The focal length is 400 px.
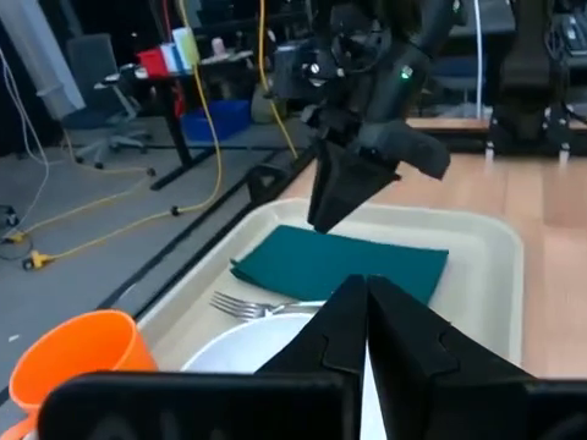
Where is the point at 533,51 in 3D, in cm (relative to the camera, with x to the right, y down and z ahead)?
(33.7, -23.6, 53.3)

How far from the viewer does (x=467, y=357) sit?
60 mm

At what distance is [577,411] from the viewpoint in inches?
1.30

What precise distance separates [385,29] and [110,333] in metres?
0.323

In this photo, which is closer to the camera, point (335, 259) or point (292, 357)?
point (292, 357)

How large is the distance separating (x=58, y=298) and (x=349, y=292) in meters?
2.374

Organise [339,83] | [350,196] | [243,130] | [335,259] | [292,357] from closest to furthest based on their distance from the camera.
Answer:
1. [292,357]
2. [339,83]
3. [350,196]
4. [335,259]
5. [243,130]

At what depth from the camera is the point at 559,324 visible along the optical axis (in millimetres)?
347

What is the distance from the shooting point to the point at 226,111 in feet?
12.148

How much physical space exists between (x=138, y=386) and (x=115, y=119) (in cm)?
425.7

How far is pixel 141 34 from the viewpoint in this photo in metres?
4.000

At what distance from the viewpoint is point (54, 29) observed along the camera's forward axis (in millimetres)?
4131

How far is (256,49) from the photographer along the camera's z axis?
2282 millimetres

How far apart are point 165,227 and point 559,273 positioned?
7.873ft

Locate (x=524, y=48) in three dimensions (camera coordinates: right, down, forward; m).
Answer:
(0.325, -0.242, 0.538)

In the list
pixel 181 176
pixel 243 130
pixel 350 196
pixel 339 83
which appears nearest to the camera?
pixel 339 83

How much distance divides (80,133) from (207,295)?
4.805 meters

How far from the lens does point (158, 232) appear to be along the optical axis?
8.185ft

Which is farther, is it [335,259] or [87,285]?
[87,285]

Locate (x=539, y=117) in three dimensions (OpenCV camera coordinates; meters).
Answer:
(0.388, -0.161, 0.599)

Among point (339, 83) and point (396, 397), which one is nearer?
point (396, 397)

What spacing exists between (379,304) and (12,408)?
193.9 centimetres

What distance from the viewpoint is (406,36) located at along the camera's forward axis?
0.941 feet
